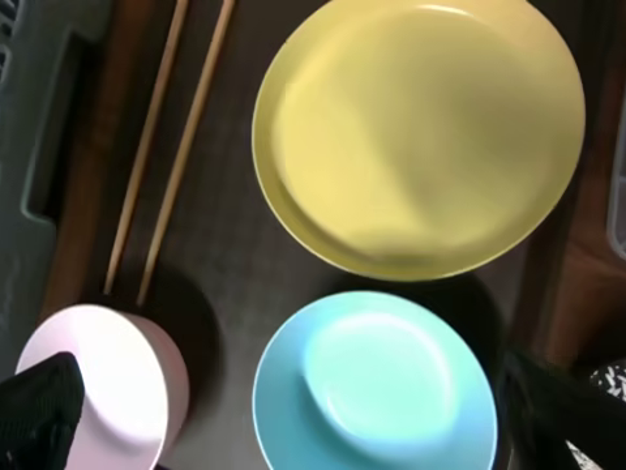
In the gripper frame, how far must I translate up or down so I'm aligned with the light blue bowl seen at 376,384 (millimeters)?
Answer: Down 116 mm.
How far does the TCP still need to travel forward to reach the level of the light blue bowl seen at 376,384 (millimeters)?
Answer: 121 mm.
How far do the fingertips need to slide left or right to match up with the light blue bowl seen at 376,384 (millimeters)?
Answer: Right 56 mm.
